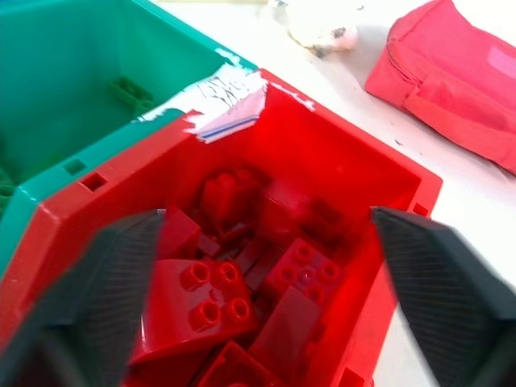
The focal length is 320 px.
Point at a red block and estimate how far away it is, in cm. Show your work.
Location: (199, 306)
Edge pixels: (179, 260), (196, 350)
Size in pixels = sqrt((196 - 179)**2 + (350 - 260)**2) = 92 px
Physical size ~ 3.7 cm
Distance from the camera = focal length * physical size / size in pixels = 320 * 3.7 / 92 = 12.9 cm
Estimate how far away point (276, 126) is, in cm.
18.9
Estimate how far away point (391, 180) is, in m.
0.17
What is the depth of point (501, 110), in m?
0.29
